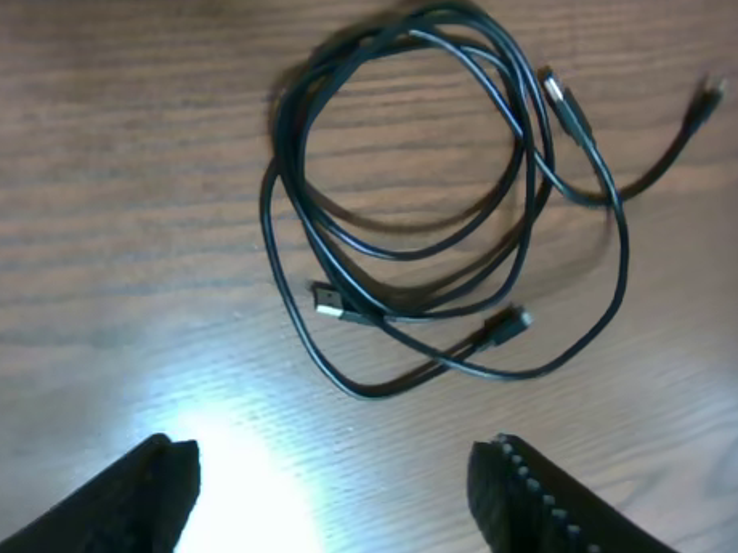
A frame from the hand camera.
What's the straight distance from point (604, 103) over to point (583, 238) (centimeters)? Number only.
7.4
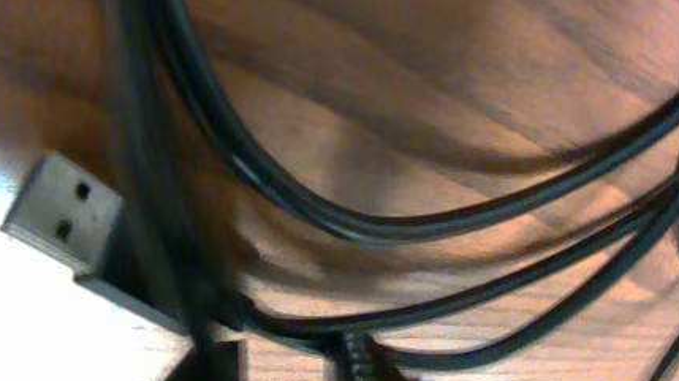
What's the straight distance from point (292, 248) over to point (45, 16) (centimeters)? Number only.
5.7
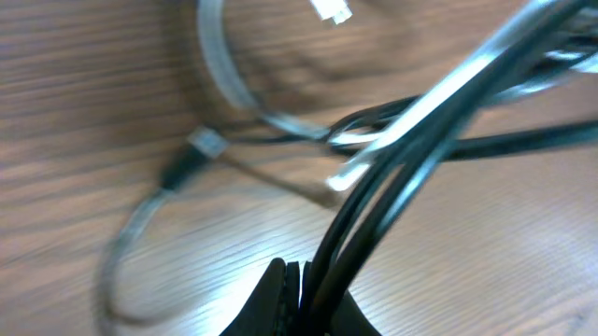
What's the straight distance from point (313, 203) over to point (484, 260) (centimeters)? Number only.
14.2
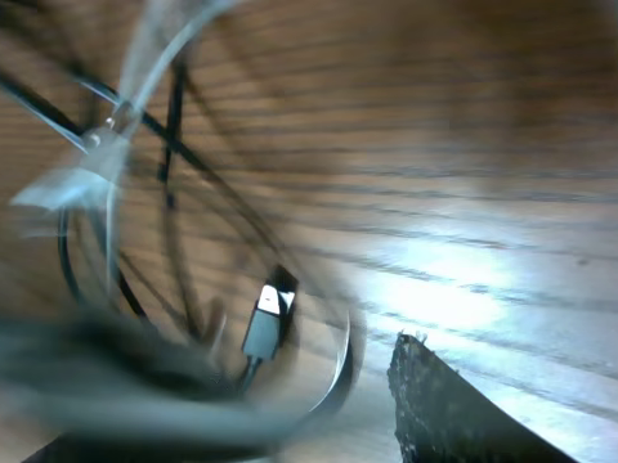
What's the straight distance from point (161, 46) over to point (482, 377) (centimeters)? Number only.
16.7
